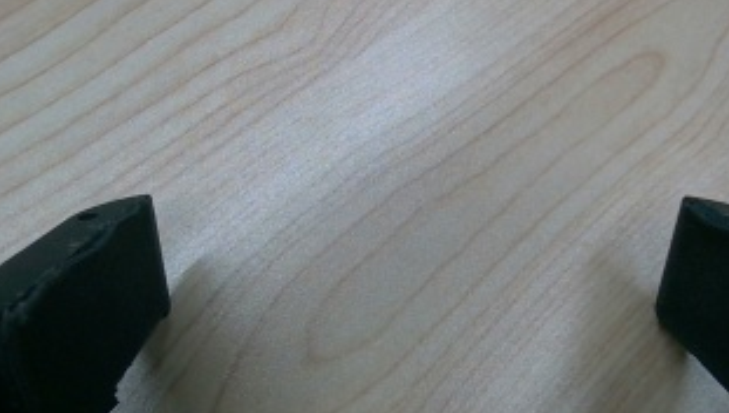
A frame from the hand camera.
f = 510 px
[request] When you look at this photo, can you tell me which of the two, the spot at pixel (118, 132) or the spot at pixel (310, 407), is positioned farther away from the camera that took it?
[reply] When the spot at pixel (118, 132) and the spot at pixel (310, 407) are compared by camera distance, the farther is the spot at pixel (118, 132).
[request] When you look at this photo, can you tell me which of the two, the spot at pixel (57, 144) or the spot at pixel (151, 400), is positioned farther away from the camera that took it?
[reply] When the spot at pixel (57, 144) and the spot at pixel (151, 400) are compared by camera distance, the farther is the spot at pixel (57, 144).
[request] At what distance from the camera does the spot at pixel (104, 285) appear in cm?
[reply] From where the picture was taken, the spot at pixel (104, 285) is about 6.9 centimeters away.
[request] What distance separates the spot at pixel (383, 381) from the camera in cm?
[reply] Seen from the camera, the spot at pixel (383, 381) lies at a depth of 9.2 centimeters.
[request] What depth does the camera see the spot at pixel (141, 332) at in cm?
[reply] From where the picture was taken, the spot at pixel (141, 332) is about 7.7 centimeters away.
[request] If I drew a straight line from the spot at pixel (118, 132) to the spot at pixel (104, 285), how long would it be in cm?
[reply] The distance from the spot at pixel (118, 132) to the spot at pixel (104, 285) is 5.6 centimeters.
